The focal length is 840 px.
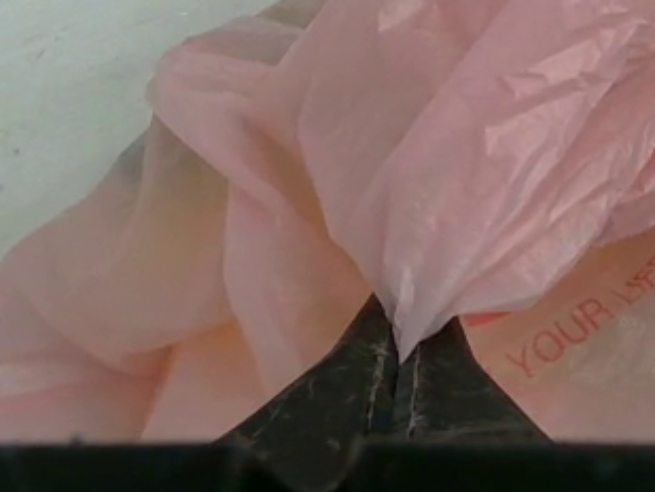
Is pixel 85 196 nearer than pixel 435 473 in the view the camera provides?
No

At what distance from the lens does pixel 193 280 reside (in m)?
0.29

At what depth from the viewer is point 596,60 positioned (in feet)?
0.41

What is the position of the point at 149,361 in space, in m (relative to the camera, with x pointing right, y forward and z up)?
(-0.058, 0.290, -0.038)

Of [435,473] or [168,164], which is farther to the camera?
[168,164]

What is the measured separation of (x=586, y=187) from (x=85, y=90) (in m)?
0.23

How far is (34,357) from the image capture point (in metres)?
0.29

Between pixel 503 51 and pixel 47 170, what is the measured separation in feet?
0.72

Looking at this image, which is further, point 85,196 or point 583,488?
point 85,196

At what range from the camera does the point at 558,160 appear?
0.12 meters

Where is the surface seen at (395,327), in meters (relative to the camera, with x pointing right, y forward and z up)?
(0.010, 0.120, -0.012)

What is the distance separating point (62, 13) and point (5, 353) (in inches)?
4.90

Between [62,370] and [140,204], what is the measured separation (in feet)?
0.20

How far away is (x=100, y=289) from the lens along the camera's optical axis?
28.6cm

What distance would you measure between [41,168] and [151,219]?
4.5cm

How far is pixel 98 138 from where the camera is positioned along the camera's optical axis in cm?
31.1

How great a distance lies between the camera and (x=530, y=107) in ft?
0.40

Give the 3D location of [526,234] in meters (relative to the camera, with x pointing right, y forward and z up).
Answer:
(0.031, 0.128, 0.002)

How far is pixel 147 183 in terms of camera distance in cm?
29.9

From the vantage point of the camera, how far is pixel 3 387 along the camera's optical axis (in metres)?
0.28
